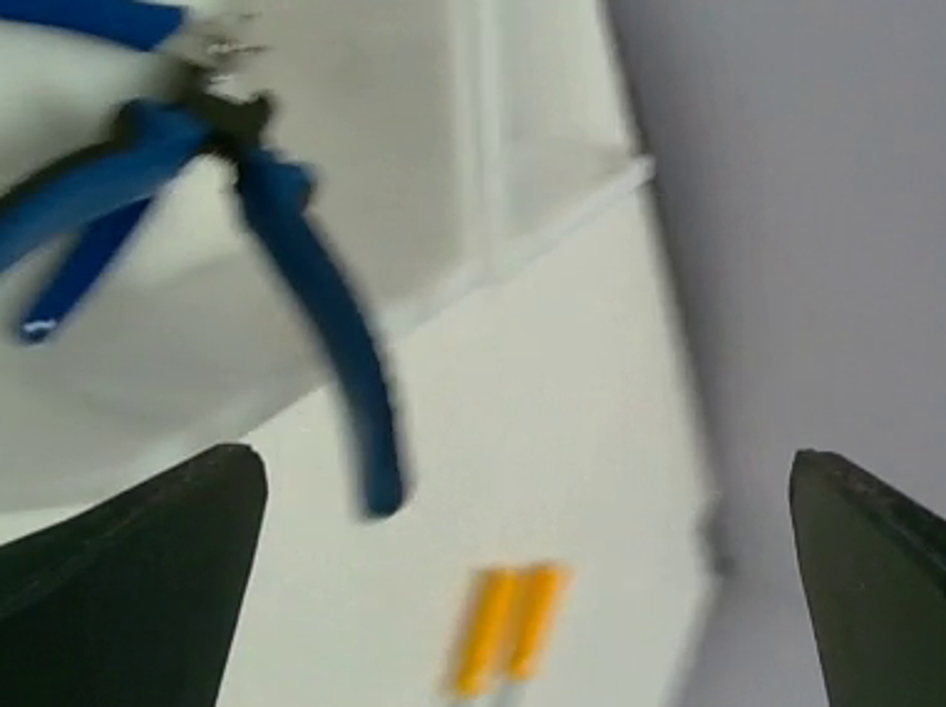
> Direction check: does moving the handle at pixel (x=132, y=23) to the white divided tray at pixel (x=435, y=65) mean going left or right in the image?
right
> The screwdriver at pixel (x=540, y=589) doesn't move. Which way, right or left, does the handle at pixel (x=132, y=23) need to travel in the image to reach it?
right
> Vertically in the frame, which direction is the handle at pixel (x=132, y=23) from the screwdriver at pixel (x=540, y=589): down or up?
up
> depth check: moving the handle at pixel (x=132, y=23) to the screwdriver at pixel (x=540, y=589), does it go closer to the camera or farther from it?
farther
